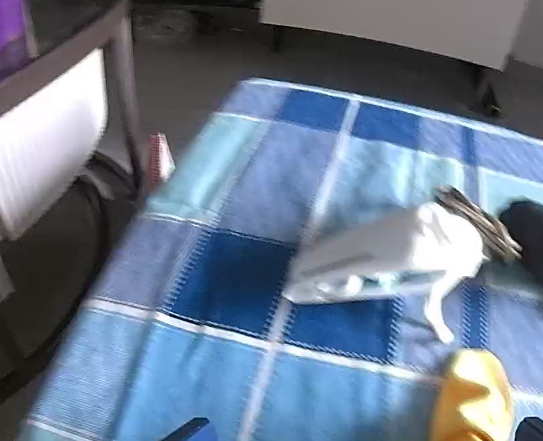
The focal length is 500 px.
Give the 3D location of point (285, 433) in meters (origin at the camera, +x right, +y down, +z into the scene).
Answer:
(0.004, 0.091, 0.201)

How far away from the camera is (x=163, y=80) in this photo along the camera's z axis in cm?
128.5

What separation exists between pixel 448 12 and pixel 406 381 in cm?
102.4

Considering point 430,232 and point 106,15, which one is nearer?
point 430,232

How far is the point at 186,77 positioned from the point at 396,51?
65.1 cm

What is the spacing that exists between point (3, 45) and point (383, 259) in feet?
1.287

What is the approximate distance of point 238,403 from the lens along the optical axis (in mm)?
212

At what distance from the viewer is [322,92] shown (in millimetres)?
444

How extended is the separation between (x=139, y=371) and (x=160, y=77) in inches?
47.20

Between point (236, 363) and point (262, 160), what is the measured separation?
6.59 inches

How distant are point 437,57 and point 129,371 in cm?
150.8

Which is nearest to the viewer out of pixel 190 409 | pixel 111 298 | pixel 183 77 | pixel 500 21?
pixel 190 409

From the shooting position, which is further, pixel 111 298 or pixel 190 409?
pixel 111 298

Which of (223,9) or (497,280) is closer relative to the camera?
(497,280)

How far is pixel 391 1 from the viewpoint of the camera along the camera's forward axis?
1.039 metres

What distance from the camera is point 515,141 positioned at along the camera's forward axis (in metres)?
0.409

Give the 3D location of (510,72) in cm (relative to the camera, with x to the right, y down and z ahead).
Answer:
(74.7, -51.4, 145.3)

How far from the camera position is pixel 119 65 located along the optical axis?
2.264 ft

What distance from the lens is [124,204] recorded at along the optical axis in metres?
0.885

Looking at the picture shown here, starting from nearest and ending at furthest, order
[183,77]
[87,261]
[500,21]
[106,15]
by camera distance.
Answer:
[106,15], [87,261], [500,21], [183,77]

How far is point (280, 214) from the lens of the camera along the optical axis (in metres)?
0.311

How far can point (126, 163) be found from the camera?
0.955 metres

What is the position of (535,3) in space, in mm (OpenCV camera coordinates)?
(772, -720, 1302)
